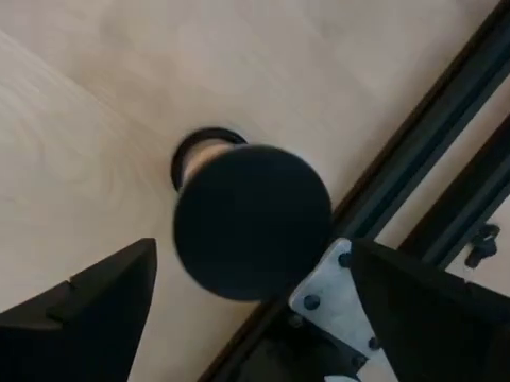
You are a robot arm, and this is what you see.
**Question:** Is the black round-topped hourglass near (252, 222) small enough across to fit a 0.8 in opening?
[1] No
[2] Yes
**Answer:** 1

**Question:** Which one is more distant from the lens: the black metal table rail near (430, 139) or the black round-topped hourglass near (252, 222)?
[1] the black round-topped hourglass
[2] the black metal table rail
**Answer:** 2

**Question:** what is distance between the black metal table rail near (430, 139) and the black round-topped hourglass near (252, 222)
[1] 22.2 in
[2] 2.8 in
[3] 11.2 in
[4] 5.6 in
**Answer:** 4

